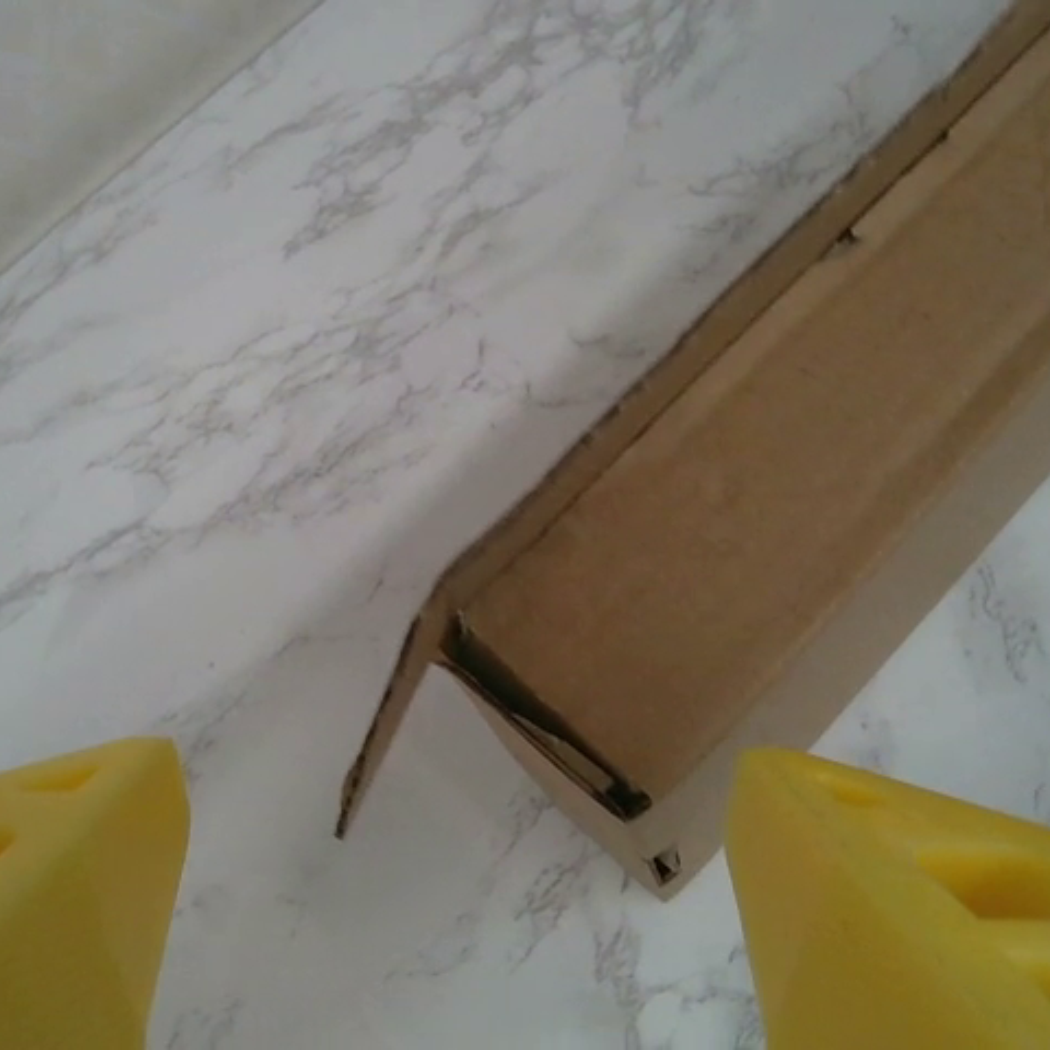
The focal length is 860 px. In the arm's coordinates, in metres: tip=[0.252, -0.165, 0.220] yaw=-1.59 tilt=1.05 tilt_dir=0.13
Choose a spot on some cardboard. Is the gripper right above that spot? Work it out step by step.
Cardboard: at (906, 359)
Going straight down, the gripper lands at: (627, 932)
Offset right in the image ≈ 0.076 m
Offset up in the image ≈ 0.091 m
Image right, in the arm's axes = (cos(yaw), sin(yaw)) = (cos(-1.59), sin(-1.59)) = (-0.019, -1.000)
Image up, in the arm's axes = (-sin(yaw), cos(yaw)) = (1.000, -0.019)
Move = offset right * image right + offset up * image up = 0.076 * (-0.019, -1.000) + 0.091 * (1.000, -0.019) = (0.090, -0.078) m
New position = tip + move = (0.252, -0.165) + (0.090, -0.078) = (0.342, -0.243) m
Distance to move = sqrt(0.090^2 + (-0.078)^2) = 0.119 m
Lined up (within 0.02 m)? 0.119 >= 0.02, so no
